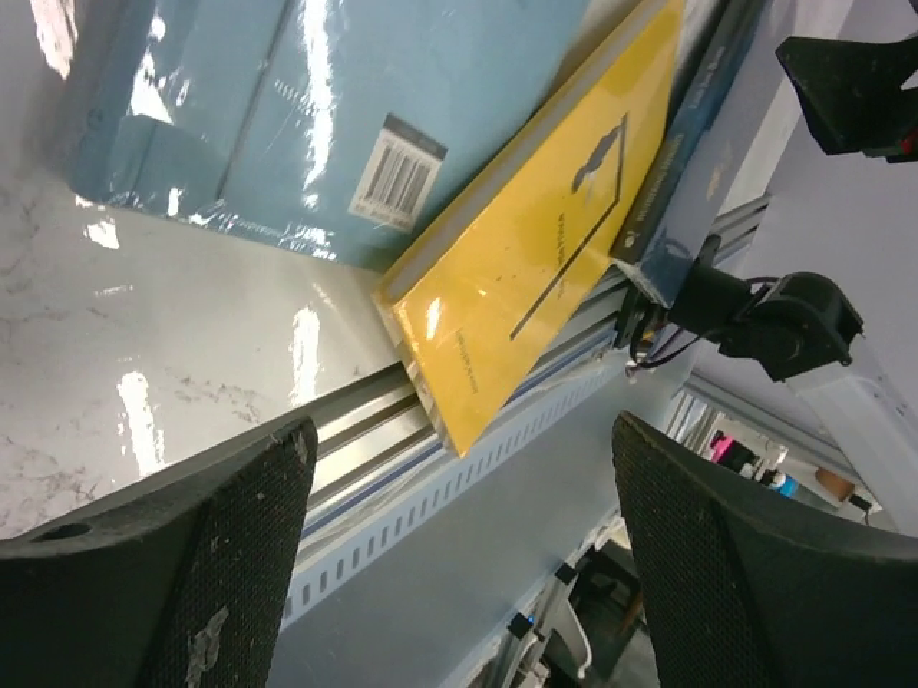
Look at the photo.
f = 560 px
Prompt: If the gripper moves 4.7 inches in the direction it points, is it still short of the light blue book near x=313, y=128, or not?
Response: No.

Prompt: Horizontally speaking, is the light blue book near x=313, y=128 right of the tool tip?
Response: No.

